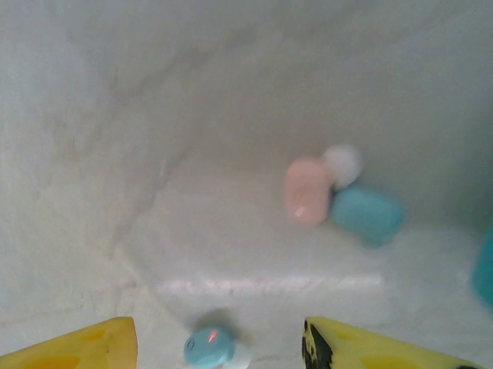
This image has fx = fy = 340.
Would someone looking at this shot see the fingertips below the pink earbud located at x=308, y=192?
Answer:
Yes.
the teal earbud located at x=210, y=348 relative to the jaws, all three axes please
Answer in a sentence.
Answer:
You'd move 0.3 centimeters to the left, 4.1 centimeters down and 3.1 centimeters forward.
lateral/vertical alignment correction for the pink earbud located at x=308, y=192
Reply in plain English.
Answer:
2.7 centimeters to the right and 3.1 centimeters up in the gripper frame.
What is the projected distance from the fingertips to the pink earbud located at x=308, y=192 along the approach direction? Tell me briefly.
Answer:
2.7 centimeters more.
